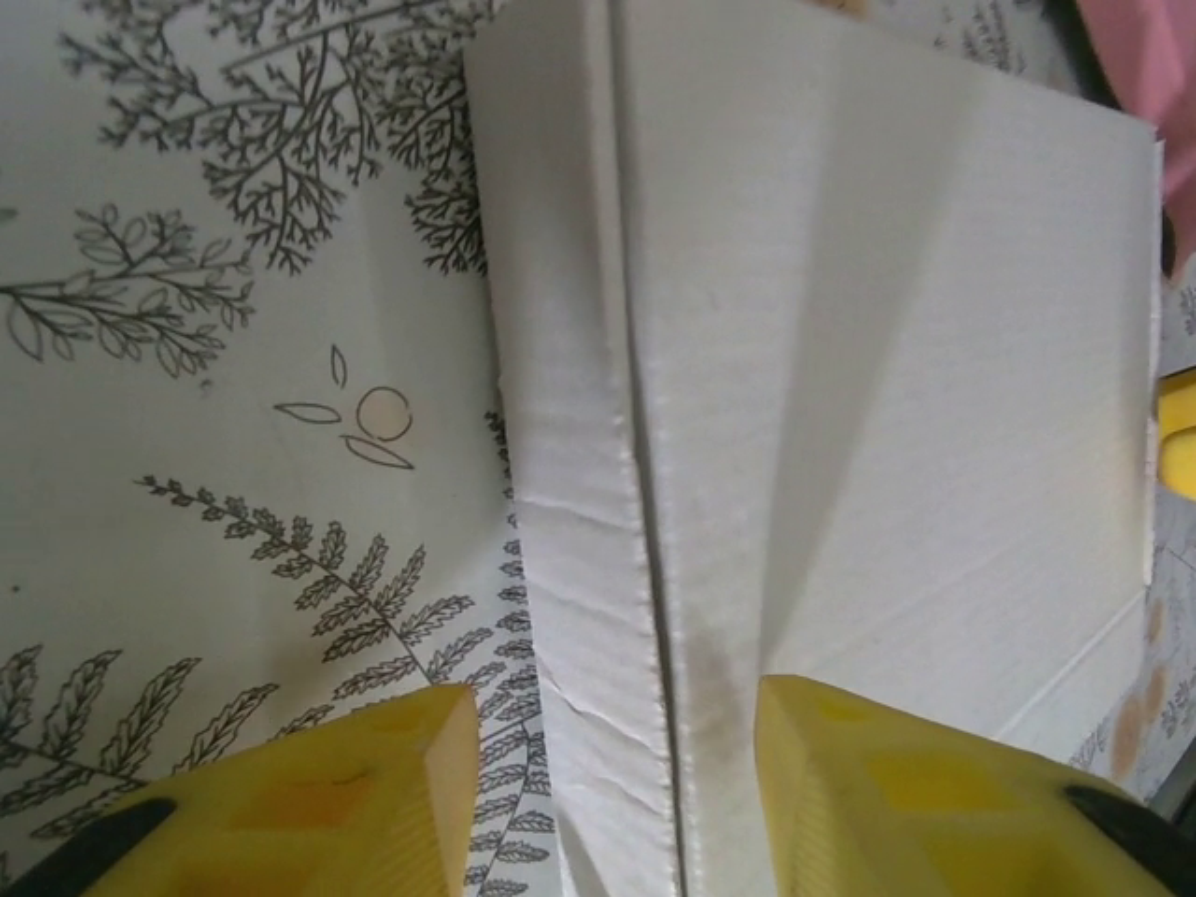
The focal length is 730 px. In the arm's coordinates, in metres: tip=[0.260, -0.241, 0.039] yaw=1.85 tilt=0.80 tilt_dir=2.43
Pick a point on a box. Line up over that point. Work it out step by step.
Box: pixel (841, 337)
Spot straight below the gripper: (618, 716)
Offset right in the image ≈ 0.036 m
Offset up in the image ≈ 0.050 m
Image right, in the arm's axes = (cos(yaw), sin(yaw)) = (cos(1.85), sin(1.85)) = (-0.276, 0.961)
Image up, in the arm's axes = (-sin(yaw), cos(yaw)) = (-0.961, -0.276)
Move = offset right * image right + offset up * image up = 0.036 * (-0.276, 0.961) + 0.050 * (-0.961, -0.276) = (-0.058, 0.021) m
Target = tip + move = (0.260, -0.241) + (-0.058, 0.021) = (0.202, -0.220) m
Distance to move = sqrt((-0.058)^2 + 0.021^2) = 0.062 m
Lined up already (within 0.02 m)? 0.062 >= 0.02, so no
